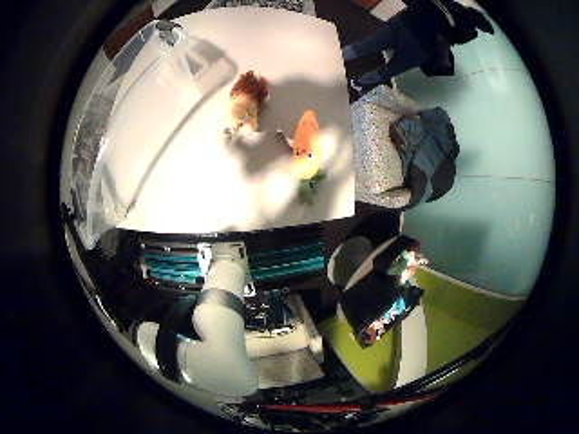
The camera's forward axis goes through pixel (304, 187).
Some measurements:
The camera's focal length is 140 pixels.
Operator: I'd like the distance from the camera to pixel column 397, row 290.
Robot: around 58.0 cm
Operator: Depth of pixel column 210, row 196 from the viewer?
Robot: around 26.1 cm
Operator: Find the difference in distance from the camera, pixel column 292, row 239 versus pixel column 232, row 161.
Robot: around 10.2 cm
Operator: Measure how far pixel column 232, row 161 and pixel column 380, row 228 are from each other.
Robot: around 181.1 cm
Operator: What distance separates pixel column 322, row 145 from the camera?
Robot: around 35.2 cm
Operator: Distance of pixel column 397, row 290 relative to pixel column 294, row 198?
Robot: around 87.2 cm
